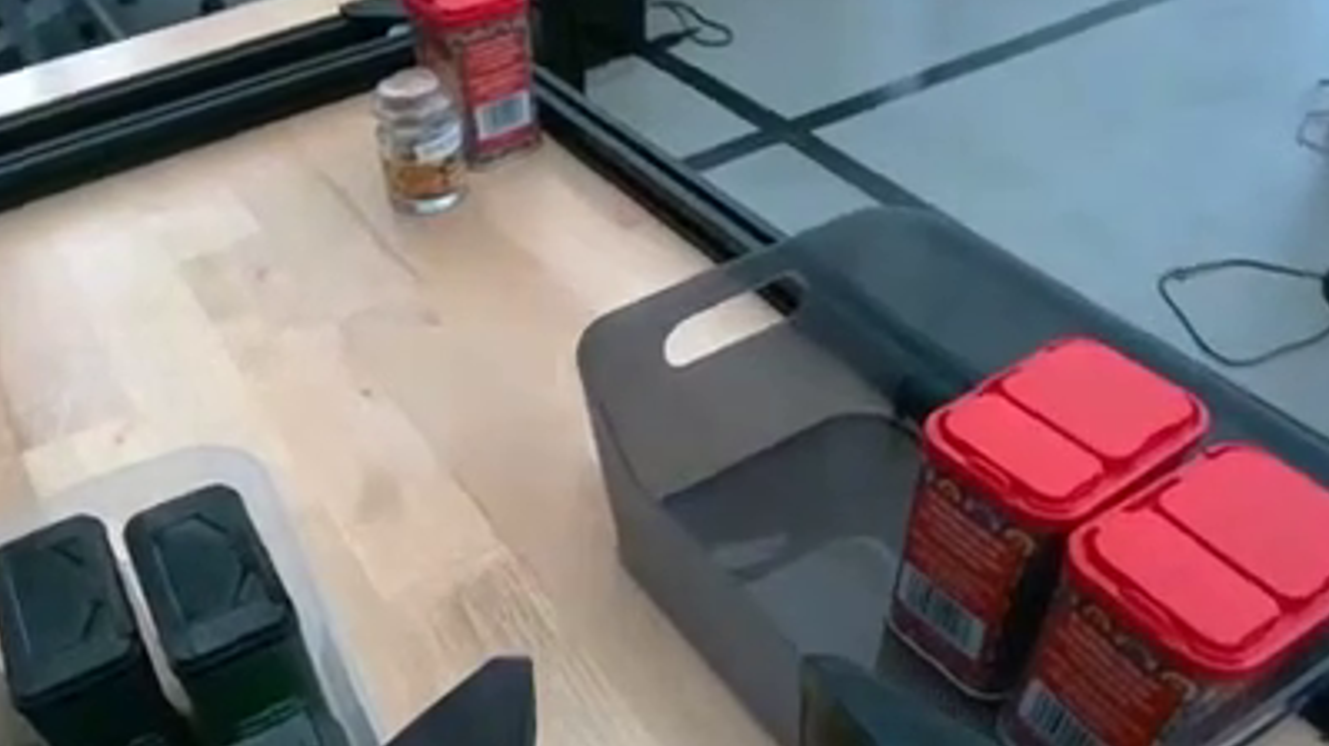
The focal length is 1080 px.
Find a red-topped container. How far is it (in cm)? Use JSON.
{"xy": [1077, 424], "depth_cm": 27.7}
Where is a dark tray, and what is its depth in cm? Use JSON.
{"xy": [761, 441], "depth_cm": 40.1}
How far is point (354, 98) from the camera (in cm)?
63.5
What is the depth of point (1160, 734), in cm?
24.9
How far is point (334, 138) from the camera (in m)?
0.603
